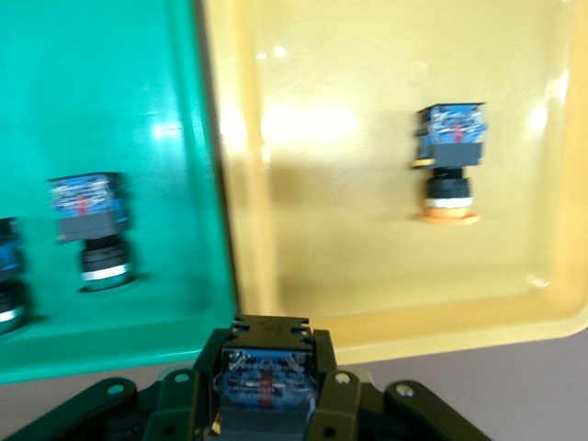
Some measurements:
Where in the image can you see the yellow button? Format: JSON
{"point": [266, 386]}
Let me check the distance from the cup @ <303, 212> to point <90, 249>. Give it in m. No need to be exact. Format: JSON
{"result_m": null}
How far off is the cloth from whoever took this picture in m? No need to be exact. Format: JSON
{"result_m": null}
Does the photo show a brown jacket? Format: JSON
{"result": false}
